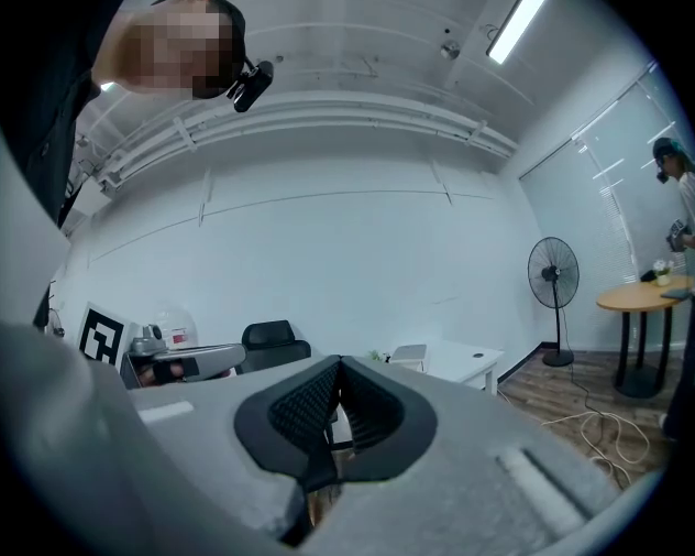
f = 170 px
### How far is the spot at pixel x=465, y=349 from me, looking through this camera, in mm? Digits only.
900

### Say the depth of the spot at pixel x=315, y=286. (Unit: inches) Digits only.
47.3

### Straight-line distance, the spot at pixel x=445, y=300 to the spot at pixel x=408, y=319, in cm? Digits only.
40.0

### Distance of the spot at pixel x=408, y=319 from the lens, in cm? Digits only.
124.5

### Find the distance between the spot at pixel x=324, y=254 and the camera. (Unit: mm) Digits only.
1250

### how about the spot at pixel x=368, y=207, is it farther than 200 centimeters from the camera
no

